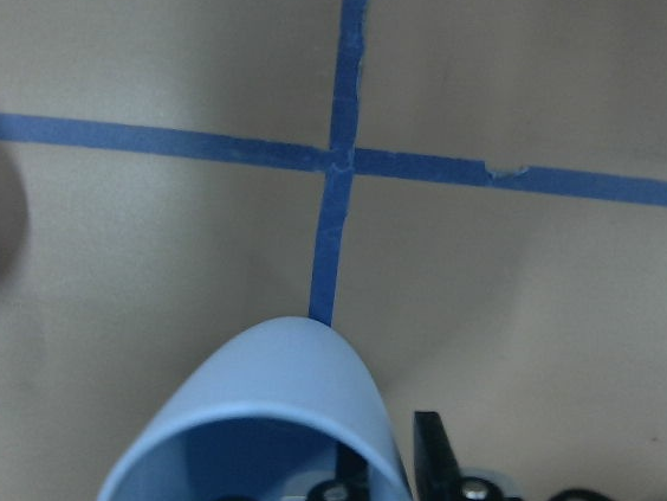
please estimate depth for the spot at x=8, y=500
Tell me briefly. Approximately 261 millimetres.
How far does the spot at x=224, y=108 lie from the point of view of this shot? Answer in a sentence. It's roughly 200 millimetres from the lens.
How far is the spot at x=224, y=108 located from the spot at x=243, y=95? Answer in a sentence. It comes to 9 millimetres.
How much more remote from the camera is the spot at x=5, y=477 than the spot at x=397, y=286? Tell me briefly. Something like 37 millimetres.
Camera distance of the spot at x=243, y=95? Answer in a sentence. Its depth is about 199 millimetres.
